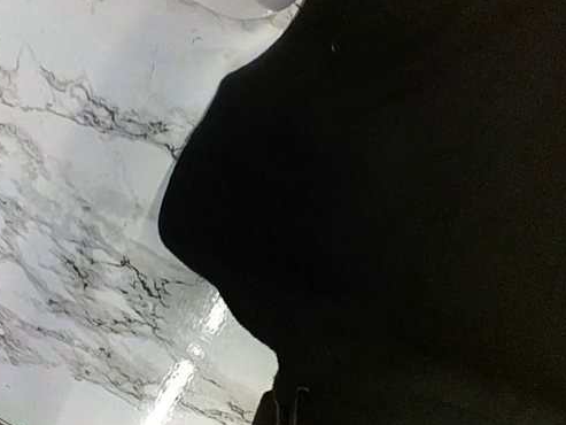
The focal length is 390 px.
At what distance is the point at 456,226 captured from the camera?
0.655 ft

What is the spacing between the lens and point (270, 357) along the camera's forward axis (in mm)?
220

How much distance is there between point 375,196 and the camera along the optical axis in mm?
199

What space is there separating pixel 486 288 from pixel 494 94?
11.2 centimetres

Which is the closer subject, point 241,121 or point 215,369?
point 241,121

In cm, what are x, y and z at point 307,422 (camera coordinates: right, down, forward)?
(0.5, 4.5, 7.5)

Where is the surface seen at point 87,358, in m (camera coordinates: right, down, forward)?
(-0.118, 0.089, 0.203)

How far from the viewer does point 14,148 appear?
178mm

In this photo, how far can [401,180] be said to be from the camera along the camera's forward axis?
198 mm

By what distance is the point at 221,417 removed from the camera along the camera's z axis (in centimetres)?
22.2

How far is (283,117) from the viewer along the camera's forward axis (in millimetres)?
193

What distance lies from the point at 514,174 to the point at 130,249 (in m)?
0.220

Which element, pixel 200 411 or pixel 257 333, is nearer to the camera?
pixel 257 333

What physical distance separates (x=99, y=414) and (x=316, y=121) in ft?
0.736

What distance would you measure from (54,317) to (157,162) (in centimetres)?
11.2

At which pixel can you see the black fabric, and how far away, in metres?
(449, 187), 0.198 metres

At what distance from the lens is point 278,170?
0.643 ft
